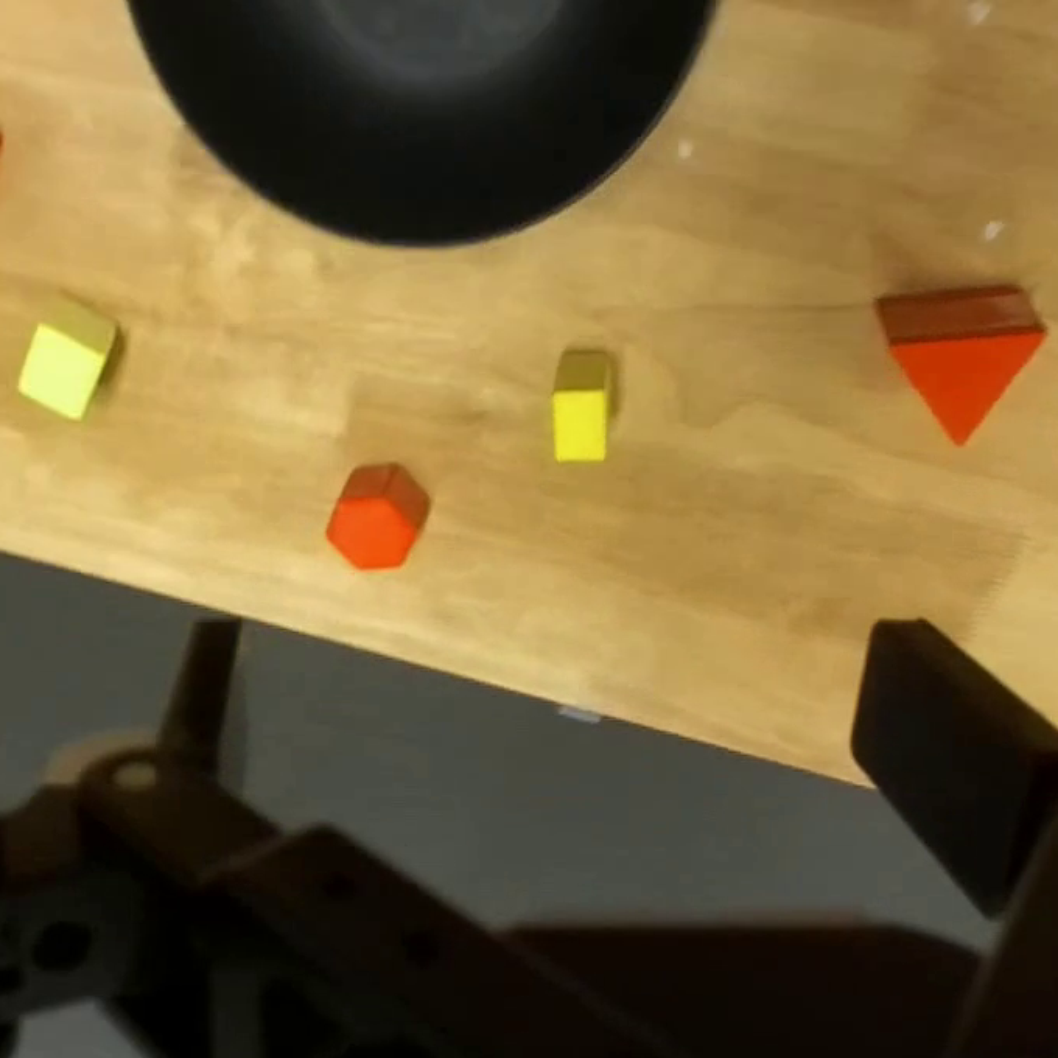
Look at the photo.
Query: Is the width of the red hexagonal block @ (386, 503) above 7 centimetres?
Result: No.
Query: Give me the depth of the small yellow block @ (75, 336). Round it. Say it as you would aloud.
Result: Forty-five centimetres.
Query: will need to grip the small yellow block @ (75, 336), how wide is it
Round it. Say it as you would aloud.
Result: Three centimetres.
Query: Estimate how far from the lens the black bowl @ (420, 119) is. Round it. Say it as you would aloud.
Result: Thirty-nine centimetres.
